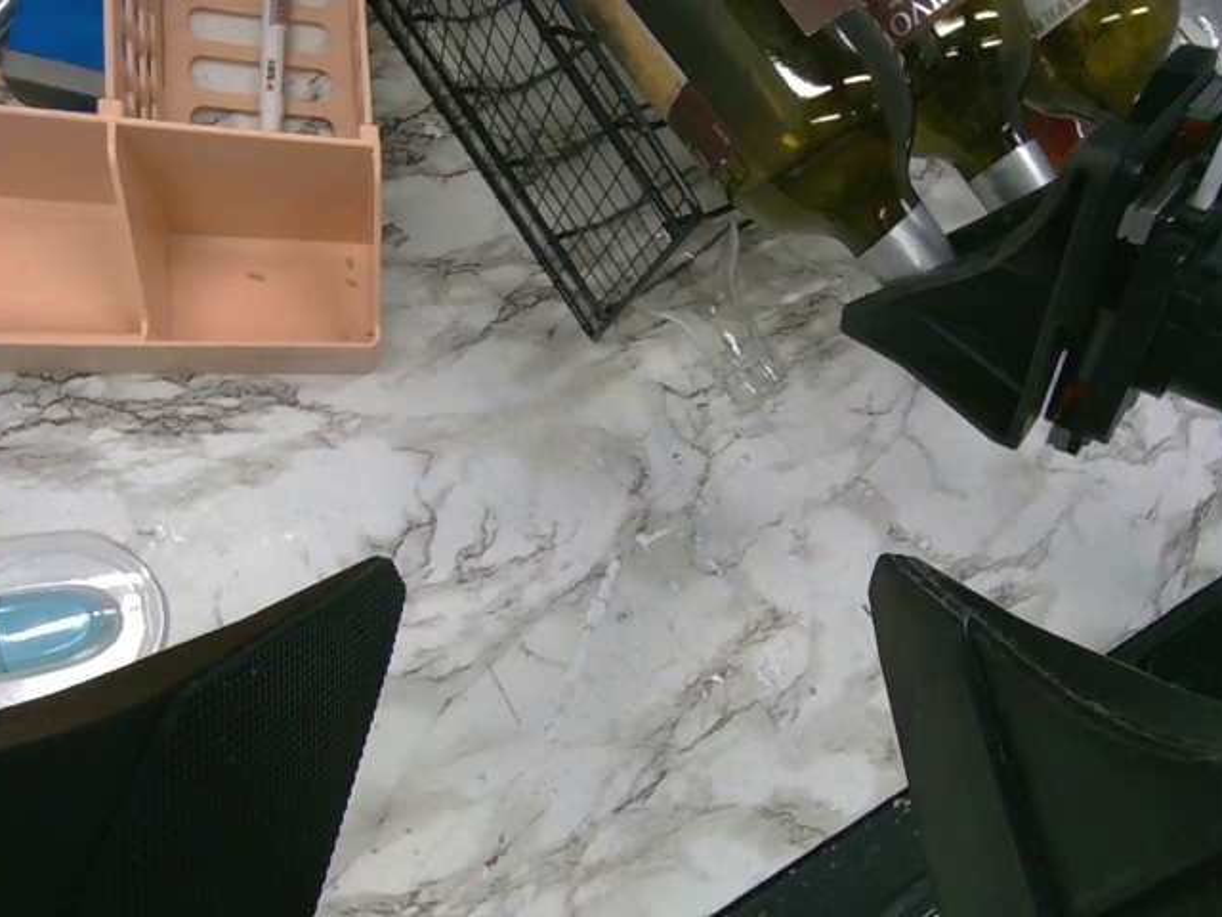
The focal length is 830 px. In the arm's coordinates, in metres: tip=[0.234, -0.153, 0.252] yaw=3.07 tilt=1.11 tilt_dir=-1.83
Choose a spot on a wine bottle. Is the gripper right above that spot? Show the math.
Wine bottle: pixel (770, 77)
Where the gripper would land: (465, 616)
Offset right in the picture ~ 0.063 m
Offset up in the picture ~ 0.160 m
Picture right, in the arm's axes = (cos(yaw), sin(yaw)) = (cos(3.07), sin(3.07)) = (-0.997, 0.072)
Picture up, in the arm's axes = (-sin(yaw), cos(yaw)) = (-0.072, -0.997)
Move = offset right * picture right + offset up * picture up = 0.063 * (-0.997, 0.072) + 0.160 * (-0.072, -0.997) = (-0.074, -0.155) m
Goal = tip + move = (0.234, -0.153) + (-0.074, -0.155) = (0.160, -0.308) m
Length of the move = sqrt((-0.074)**2 + (-0.155)**2) = 0.172 m
Lined up (within 0.02 m)? 0.172 >= 0.02, so no
